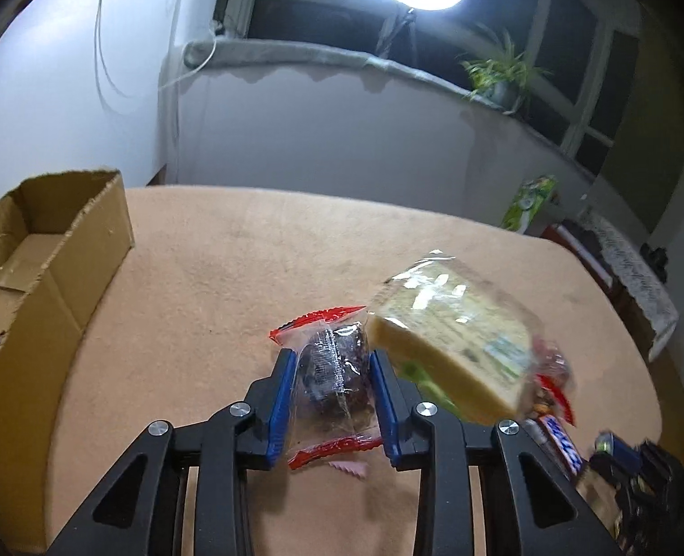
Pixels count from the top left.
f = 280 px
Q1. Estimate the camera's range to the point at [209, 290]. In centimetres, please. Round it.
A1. Roughly 17 centimetres.

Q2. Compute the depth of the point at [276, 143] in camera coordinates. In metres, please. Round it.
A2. Depth: 0.61 metres.

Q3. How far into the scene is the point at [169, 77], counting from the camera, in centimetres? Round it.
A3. 41 centimetres, roughly.

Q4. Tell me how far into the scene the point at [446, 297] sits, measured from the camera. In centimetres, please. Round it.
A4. Looks like 16 centimetres.

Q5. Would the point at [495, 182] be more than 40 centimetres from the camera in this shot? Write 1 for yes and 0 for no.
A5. 1

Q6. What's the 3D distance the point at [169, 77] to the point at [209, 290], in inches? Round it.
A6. Roughly 24 inches.

